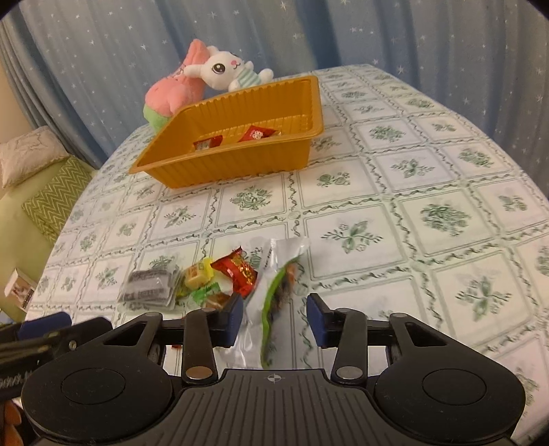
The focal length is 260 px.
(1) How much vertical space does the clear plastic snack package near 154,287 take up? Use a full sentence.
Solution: The clear plastic snack package near 154,287 rises 2.5 centimetres from the tabletop.
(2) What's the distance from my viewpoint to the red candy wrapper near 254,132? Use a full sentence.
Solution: From the lens, the red candy wrapper near 254,132 is about 35.4 centimetres away.
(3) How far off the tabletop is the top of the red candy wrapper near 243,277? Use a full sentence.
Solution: The top of the red candy wrapper near 243,277 is 1.7 centimetres above the tabletop.
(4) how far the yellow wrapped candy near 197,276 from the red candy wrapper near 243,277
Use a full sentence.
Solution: distance from the yellow wrapped candy near 197,276 to the red candy wrapper near 243,277 is roughly 4.8 centimetres
